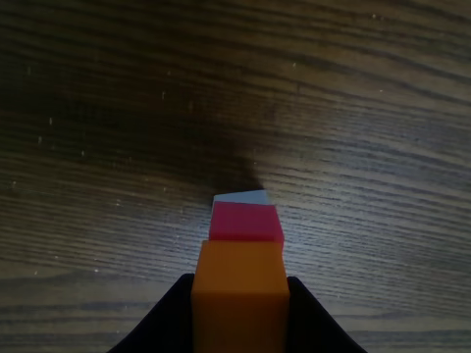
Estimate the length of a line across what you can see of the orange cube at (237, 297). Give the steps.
Real span ≈ 2.4 cm
Endpoints: (191, 297), (288, 297)
Span in pixels = 288 - 191 = 97 px
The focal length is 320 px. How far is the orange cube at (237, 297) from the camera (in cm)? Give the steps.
Depth = focal length × real span / span in pixels = 320 × 2.4 / 97 = 7.9 cm
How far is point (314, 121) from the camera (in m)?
0.148
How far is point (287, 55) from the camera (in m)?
0.140
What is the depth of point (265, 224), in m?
0.113
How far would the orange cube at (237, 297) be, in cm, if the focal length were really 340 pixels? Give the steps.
Depth = focal length × real span / span in pixels = 340 × 2.4 / 97 = 8.4 cm
